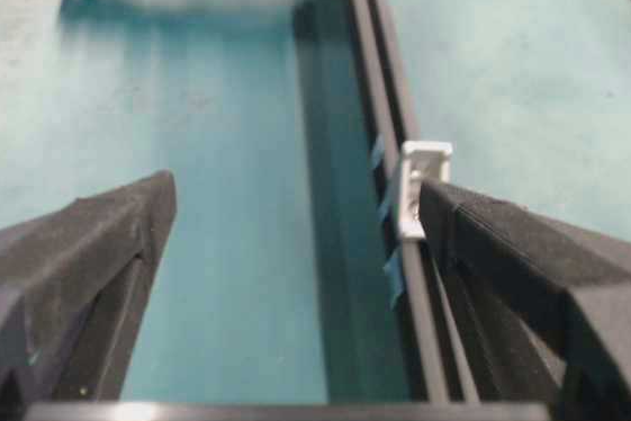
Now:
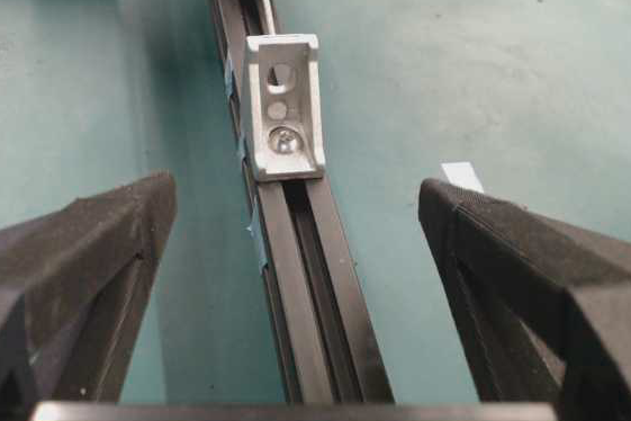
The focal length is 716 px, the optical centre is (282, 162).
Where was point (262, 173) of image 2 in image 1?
[404, 235]
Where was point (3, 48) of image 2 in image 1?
[203, 102]
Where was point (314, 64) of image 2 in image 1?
[446, 163]
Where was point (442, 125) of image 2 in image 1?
[523, 196]
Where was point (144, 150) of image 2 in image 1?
[306, 194]
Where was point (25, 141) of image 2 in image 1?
[224, 178]
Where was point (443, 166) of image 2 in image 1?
hidden
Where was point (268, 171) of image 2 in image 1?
[407, 233]
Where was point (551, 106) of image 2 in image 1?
[608, 188]
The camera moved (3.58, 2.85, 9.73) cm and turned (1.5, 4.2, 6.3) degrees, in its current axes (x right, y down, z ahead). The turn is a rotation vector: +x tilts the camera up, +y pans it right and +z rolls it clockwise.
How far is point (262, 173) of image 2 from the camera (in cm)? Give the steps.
Match in image 1: (404, 235)
Lens distortion: small
With the camera's turn undone = (404, 235) rotated by (-1.5, -4.2, -6.3) degrees = (359, 242)
Parallax in x = 359 − 262 = 97 px
Pixels from centre = 359 − 282 = 77 px
Depth = (focal length × move right − pixels from centre × move ahead) / parallax = (716 × 3.58 − 77 × 9.73) / 97 = (2563.28 − 749.21) / 97 = 1814.07 / 97 = 18.7 cm
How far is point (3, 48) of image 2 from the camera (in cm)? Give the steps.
Match in image 1: (203, 102)
Lens distortion: small
With the camera's turn undone = (203, 102) rotated by (-1.5, -4.2, -6.3) degrees = (144, 132)
Parallax in x = 144 − 3 = 141 px
Pixels from centre = 144 − 282 = -138 px
Depth = (focal length × move right − pixels from centre × move ahead) / parallax = (716 × 3.58 − (-138) × 9.73) / 141 = (2563.28 − (-1342.74)) / 141 = 3906.02 / 141 = 27.7 cm
